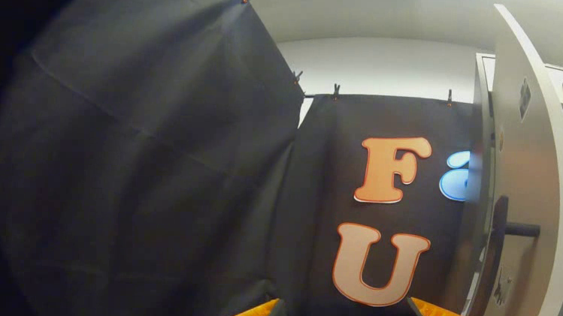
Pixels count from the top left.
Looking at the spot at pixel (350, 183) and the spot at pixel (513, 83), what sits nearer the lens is the spot at pixel (513, 83).
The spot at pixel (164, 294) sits 459 mm from the camera.
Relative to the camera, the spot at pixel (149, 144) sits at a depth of 473 mm.
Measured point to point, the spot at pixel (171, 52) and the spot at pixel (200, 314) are 768 mm apart.
